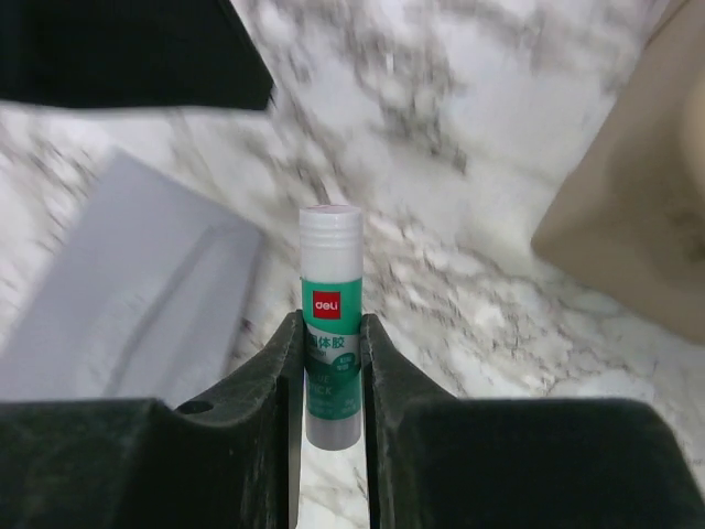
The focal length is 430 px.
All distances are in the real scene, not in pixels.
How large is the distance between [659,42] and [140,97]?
0.262 m

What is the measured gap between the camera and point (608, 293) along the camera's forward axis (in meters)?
0.238

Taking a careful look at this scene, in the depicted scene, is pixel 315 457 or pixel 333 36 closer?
pixel 315 457

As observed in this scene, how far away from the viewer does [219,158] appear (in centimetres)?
29.0

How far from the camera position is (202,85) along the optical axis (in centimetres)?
13.4

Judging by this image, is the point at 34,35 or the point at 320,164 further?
the point at 320,164

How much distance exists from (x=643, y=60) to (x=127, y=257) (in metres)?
0.345

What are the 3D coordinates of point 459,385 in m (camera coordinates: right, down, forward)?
(0.063, 0.072, 0.263)

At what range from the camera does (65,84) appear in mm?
105

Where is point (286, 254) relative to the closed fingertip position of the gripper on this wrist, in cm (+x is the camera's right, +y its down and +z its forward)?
(-3.9, -2.8, 13.2)

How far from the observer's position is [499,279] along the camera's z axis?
267 millimetres

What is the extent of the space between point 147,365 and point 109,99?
20.8 centimetres

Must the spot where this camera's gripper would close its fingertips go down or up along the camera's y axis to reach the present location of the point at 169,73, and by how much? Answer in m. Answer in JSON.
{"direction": "up", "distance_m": 0.076}

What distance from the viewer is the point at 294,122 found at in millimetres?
288

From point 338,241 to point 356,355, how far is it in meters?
0.037

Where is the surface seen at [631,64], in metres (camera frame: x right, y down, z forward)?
(0.175, -0.129, 0.271)

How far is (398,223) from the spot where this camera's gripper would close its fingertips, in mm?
139

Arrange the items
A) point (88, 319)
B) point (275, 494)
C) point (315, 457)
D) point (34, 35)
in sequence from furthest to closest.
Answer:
1. point (88, 319)
2. point (315, 457)
3. point (34, 35)
4. point (275, 494)

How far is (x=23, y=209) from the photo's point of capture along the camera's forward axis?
0.302 m

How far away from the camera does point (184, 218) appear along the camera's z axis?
287 millimetres

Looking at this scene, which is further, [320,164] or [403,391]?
[320,164]

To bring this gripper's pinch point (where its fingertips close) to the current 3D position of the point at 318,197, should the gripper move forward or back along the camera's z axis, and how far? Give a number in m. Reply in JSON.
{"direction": "forward", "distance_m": 0.133}

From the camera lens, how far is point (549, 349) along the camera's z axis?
0.854 ft

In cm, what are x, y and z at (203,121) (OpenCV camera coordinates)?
(-10.5, -10.0, 29.4)

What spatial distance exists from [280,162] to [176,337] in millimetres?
133

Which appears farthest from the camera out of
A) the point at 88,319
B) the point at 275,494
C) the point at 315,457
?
the point at 88,319

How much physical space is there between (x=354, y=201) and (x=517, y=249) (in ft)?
0.350
